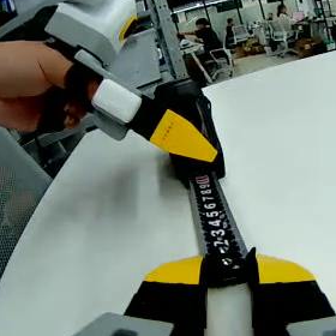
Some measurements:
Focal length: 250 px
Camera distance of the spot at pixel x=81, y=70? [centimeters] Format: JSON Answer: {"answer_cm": 17.6}
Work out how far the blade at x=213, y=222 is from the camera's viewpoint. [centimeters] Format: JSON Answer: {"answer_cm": 15.0}
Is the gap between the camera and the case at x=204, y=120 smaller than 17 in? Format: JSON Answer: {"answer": true}
